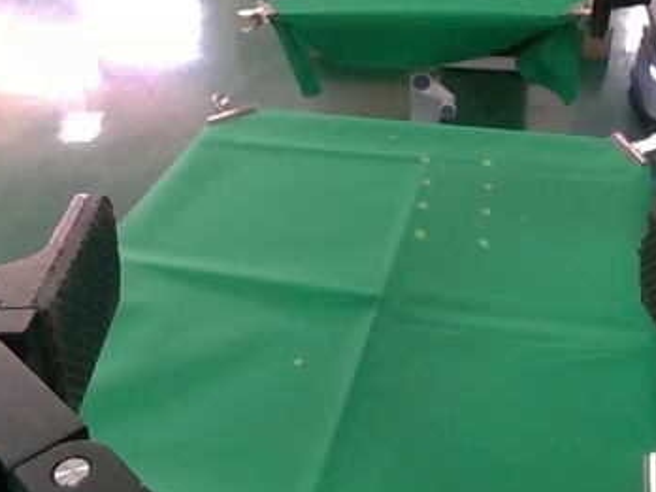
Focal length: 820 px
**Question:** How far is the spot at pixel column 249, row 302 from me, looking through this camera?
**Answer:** approx. 0.947 m

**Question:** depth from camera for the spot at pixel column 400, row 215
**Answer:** approx. 1.089 m

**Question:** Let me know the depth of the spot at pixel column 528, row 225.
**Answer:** approx. 1.066 m

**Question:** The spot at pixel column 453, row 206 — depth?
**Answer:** approx. 1.102 m

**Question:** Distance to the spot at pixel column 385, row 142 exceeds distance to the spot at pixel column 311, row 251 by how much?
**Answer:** approx. 0.212 m

